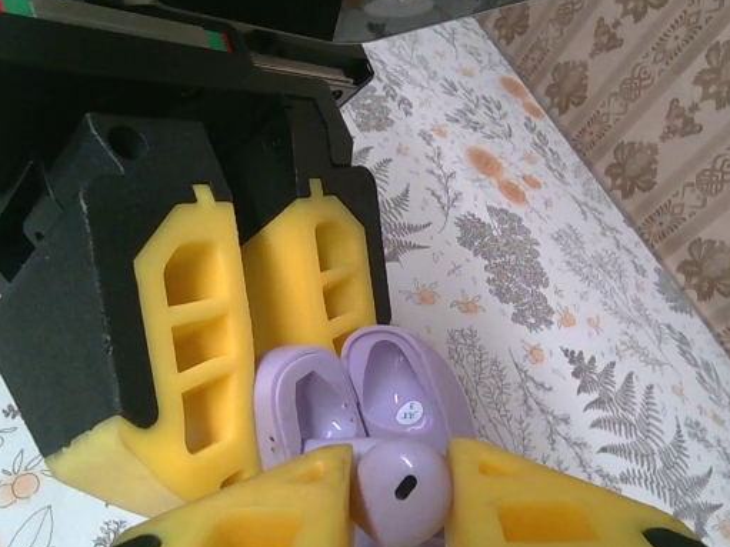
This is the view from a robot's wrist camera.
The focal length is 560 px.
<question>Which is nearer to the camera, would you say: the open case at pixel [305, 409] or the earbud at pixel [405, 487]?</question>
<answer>earbud</answer>
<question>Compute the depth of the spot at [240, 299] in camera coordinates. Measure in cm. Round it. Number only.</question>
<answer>10</answer>
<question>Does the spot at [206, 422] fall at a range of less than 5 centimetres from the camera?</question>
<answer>No</answer>
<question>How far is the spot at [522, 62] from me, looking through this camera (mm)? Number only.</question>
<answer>745</answer>
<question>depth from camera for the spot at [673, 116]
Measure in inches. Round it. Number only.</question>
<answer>23</answer>
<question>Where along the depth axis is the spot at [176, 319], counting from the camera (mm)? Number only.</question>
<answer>89</answer>
